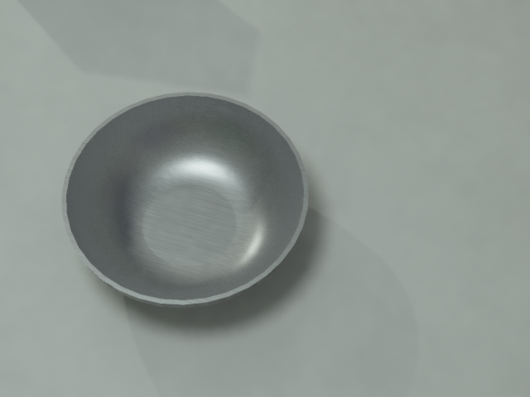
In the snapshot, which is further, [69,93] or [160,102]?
[69,93]

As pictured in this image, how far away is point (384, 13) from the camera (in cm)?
86.1

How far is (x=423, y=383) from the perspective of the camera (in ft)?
2.33

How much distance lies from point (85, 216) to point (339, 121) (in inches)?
7.78

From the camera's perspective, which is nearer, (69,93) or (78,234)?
(78,234)

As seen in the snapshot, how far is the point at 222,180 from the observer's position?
2.559 ft

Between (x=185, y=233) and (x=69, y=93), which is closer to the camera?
(x=185, y=233)

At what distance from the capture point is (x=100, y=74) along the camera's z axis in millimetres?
833

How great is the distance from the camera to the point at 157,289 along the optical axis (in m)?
0.73

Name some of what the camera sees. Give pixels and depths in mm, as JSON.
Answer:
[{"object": "bowl", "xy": [185, 199], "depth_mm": 773}]

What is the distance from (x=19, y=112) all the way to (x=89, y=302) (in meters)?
0.16

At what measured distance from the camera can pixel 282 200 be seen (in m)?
0.75

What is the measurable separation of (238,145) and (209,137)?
0.069 feet

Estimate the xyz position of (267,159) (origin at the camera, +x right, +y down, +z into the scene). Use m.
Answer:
(0.001, -0.027, 0.767)

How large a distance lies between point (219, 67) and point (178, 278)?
179 mm

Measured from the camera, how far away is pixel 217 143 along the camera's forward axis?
2.564 feet

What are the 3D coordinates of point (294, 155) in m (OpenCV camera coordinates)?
(0.019, -0.029, 0.741)

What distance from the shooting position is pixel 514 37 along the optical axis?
0.85 m
